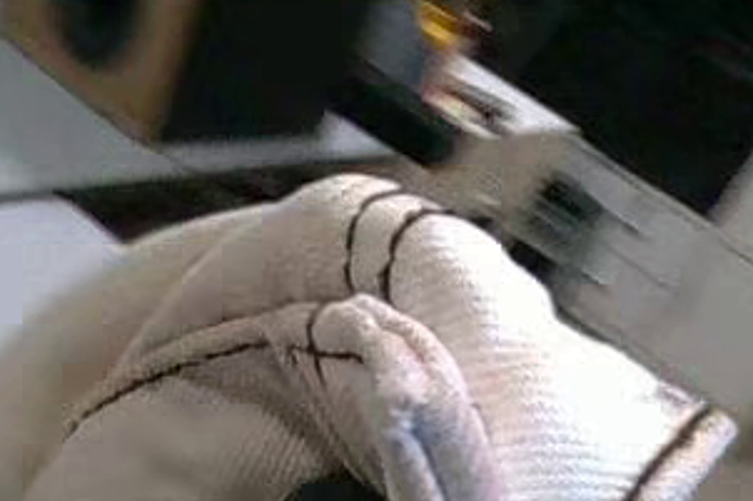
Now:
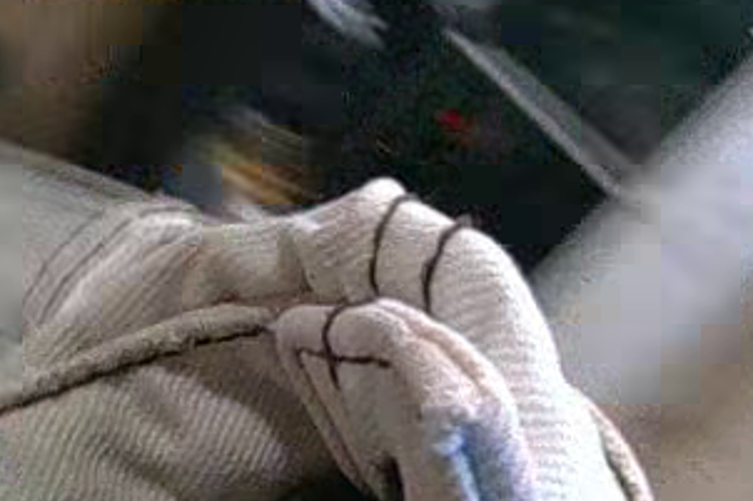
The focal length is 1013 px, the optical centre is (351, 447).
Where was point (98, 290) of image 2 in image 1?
moved
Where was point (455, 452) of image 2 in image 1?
moved
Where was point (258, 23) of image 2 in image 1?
out of view
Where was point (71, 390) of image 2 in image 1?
moved
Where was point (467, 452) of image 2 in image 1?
moved
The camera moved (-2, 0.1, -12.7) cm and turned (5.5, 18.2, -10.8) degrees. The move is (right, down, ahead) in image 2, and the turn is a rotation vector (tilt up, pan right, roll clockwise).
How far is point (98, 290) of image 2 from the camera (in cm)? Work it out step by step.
Same point in image 1: it moved, so can't triangulate
Estimated depth: about 10.1 cm
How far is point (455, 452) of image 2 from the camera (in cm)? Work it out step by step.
Same point in image 1: it moved, so can't triangulate
Estimated depth: about 6.2 cm
